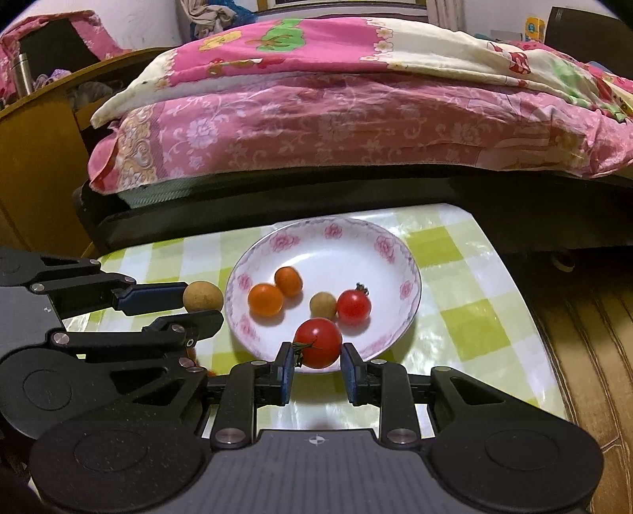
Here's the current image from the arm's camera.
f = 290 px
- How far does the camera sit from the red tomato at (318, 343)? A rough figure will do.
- about 13 centimetres
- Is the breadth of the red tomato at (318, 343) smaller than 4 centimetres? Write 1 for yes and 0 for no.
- 1
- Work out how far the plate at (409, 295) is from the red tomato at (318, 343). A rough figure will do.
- about 14 centimetres
